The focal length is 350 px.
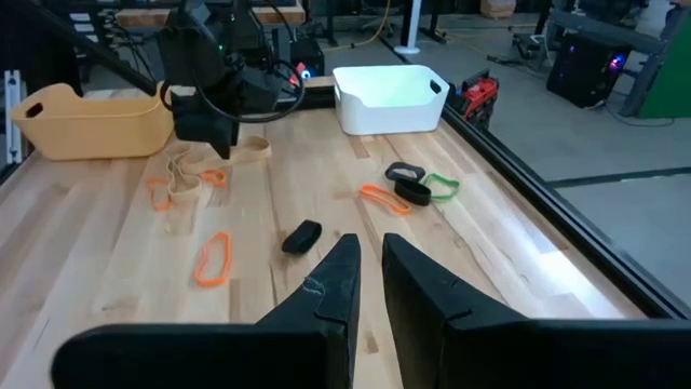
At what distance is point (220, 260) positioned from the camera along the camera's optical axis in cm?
39.2

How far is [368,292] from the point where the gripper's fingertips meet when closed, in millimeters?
268

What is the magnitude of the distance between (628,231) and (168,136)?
2.034m

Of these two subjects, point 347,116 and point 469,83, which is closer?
point 347,116

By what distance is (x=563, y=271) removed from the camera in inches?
15.26

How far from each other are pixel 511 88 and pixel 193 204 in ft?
11.074

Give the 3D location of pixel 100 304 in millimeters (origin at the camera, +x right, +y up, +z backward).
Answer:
(-239, -109, -343)

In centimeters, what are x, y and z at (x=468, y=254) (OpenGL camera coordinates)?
(14.6, -7.1, -40.7)

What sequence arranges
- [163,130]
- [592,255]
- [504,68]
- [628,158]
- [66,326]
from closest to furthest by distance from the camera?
[66,326]
[592,255]
[163,130]
[628,158]
[504,68]

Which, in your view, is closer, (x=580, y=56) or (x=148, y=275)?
(x=148, y=275)

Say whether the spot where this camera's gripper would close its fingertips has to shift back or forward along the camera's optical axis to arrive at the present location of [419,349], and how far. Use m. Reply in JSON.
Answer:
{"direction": "back", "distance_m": 0.036}

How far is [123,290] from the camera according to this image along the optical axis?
0.357 meters

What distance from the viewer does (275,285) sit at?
0.367 metres

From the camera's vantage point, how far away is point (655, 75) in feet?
8.388

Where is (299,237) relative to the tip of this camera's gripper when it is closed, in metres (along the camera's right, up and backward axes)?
(-0.060, -0.031, -0.293)

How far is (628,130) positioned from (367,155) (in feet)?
9.484

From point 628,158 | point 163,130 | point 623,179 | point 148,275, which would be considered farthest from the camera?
point 628,158

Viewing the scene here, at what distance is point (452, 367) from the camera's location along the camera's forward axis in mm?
58

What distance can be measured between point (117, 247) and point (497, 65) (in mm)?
4048

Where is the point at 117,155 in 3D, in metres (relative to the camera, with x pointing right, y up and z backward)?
(-0.355, 0.061, -0.546)

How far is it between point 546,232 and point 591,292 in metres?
0.090

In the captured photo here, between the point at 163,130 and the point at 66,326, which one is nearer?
the point at 66,326

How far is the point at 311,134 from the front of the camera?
0.629m

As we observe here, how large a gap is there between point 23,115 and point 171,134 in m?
0.196

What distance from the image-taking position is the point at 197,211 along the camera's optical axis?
458 mm

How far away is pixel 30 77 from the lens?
0.582 m

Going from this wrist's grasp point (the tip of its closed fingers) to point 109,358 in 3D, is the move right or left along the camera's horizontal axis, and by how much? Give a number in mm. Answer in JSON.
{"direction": "left", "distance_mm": 33}
